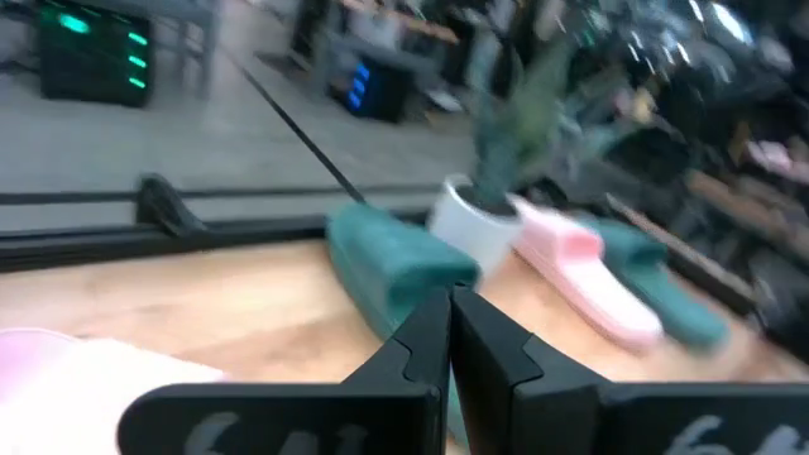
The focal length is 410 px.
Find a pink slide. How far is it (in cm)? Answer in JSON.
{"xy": [560, 247], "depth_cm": 48.9}
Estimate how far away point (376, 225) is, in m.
0.37
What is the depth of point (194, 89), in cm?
270.6
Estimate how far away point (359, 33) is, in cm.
324.3
